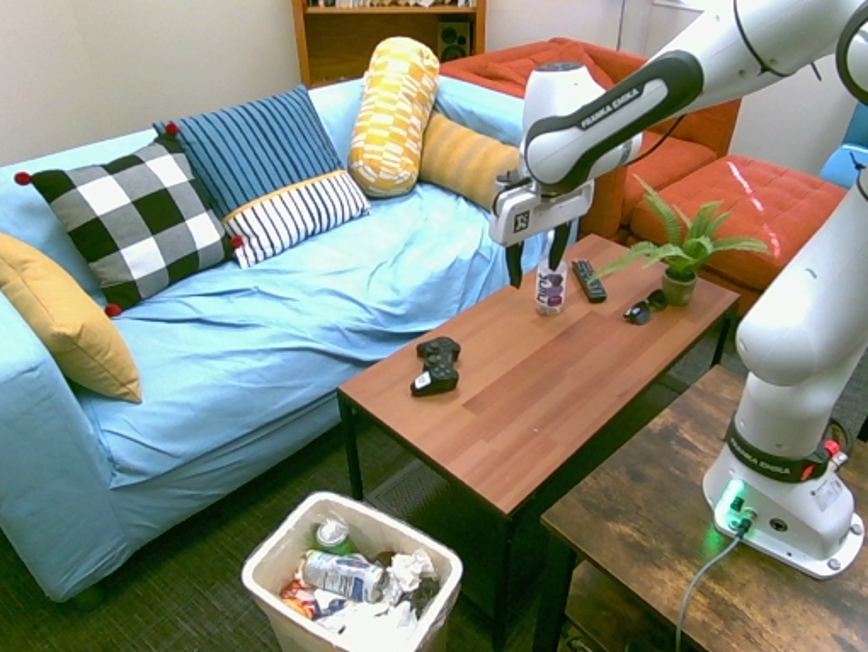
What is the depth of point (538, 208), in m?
1.033
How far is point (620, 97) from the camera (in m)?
0.768
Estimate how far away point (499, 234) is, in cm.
100.8
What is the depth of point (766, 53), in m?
0.687
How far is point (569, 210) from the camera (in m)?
1.082
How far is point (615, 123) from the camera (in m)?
0.783
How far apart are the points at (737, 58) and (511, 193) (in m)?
0.374
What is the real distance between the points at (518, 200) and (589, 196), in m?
0.164
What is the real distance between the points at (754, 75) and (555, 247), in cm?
47.1
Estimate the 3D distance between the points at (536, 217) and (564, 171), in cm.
19.6
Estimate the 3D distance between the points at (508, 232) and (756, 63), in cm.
41.4
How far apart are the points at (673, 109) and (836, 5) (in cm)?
17.5
